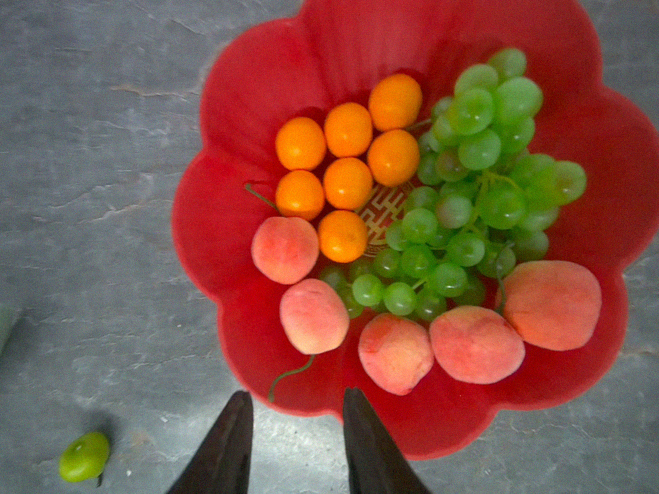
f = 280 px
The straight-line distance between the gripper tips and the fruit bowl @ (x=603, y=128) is 19.5 cm.
